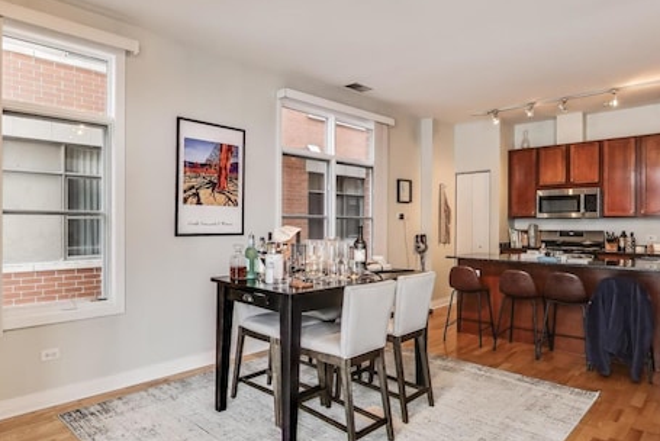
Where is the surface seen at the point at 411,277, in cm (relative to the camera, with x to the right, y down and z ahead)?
(50, 36, 288)

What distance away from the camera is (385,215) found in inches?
221

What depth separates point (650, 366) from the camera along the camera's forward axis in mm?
3889

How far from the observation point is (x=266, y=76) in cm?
432

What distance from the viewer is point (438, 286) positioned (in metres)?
6.57

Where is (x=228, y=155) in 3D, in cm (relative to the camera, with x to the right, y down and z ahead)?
(-92, -58, 399)

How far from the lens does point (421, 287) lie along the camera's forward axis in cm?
300

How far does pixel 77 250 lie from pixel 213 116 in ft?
5.16

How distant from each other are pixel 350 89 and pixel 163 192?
8.48 ft

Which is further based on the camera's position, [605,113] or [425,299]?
[605,113]

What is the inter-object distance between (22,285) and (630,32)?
4.81 metres

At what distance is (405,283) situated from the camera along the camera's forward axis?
9.31 ft

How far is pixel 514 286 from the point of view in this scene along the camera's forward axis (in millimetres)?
4449

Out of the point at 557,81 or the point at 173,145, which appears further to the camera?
the point at 557,81

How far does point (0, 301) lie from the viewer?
2.59 m

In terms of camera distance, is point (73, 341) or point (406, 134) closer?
point (73, 341)

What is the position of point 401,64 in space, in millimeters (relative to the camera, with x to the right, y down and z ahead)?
(652, -1466, 4322)

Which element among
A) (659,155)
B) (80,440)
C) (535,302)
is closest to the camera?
(80,440)

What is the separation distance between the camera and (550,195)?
6448mm

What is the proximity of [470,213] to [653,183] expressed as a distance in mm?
2157

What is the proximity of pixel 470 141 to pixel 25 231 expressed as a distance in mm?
5929

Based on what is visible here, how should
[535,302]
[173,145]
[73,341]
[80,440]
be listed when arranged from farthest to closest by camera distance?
[535,302], [173,145], [73,341], [80,440]

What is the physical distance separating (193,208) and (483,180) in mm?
4590
